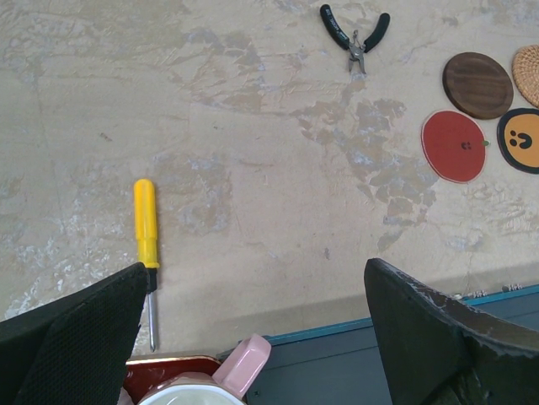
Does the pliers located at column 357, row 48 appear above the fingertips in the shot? Yes.
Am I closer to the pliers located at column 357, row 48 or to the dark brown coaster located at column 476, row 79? The pliers.
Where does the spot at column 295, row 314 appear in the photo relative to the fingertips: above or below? Below.
